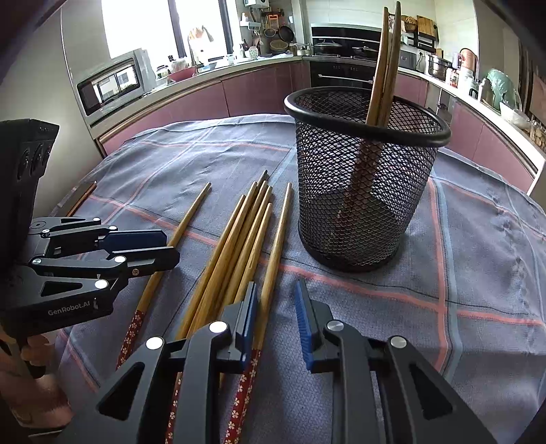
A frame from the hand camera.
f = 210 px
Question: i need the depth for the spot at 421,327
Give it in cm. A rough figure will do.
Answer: ~9 centimetres.

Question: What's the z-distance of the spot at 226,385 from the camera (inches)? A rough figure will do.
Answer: ~4 inches.

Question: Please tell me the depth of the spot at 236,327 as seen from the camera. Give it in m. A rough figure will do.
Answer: ~0.08 metres.

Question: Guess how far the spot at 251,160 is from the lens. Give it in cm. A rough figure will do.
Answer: ~23 centimetres.

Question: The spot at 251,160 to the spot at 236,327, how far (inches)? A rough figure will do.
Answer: ~8 inches.

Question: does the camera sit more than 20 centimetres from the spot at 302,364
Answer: No.

